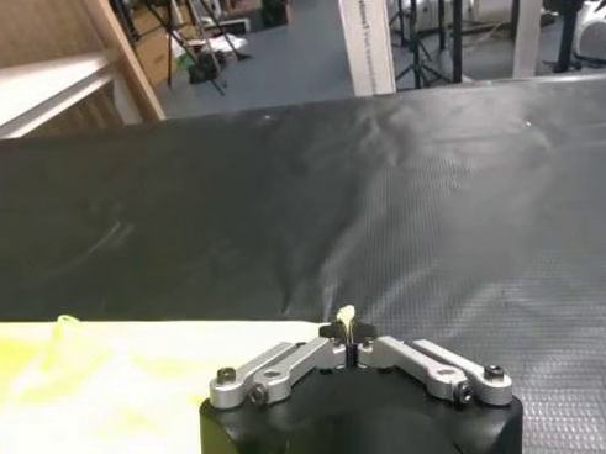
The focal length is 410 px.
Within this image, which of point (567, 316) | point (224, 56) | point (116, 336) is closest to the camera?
point (567, 316)

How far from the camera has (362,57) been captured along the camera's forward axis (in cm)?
105.6

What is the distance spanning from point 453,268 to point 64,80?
43.19 inches

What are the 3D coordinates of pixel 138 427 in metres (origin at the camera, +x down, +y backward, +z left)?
(0.102, -0.209, 0.083)

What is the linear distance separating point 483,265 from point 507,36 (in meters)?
3.18

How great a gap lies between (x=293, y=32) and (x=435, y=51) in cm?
192.7

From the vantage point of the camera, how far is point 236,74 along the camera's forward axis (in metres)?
3.58

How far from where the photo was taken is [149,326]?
0.871ft

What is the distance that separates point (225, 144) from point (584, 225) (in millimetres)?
355

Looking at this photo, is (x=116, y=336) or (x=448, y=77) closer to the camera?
(x=116, y=336)

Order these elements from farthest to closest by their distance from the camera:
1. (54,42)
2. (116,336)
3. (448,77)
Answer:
(448,77) → (54,42) → (116,336)

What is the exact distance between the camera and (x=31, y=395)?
0.788ft

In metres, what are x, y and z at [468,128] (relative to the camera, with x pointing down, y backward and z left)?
(-0.091, -0.372, -0.155)

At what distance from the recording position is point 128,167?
47.9cm

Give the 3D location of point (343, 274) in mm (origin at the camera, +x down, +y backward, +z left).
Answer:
(31, -265, -27)

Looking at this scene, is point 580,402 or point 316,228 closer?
point 580,402

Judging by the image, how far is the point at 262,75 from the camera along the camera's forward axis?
338.7 centimetres

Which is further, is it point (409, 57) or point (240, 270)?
point (409, 57)

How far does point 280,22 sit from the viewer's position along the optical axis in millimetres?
4753

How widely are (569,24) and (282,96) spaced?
1.76 meters

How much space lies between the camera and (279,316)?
25.1 centimetres

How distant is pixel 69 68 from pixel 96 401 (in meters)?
1.14

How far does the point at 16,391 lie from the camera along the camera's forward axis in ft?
0.80
